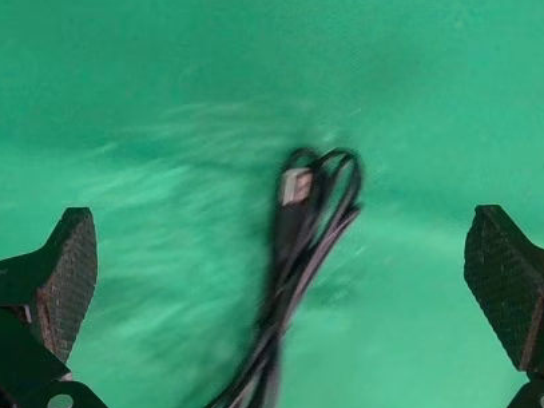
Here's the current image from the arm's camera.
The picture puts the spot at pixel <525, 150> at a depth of 10.2 inches.
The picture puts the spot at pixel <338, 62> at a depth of 8.8 inches.
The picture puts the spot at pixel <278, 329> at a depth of 9.2 inches.
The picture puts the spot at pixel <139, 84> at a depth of 7.9 inches.
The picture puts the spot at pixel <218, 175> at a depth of 8.5 inches.
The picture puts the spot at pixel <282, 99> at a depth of 8.6 inches.
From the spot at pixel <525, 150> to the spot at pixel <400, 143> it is 2.4 inches.
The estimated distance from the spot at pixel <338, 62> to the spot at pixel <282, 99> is 1.0 inches.
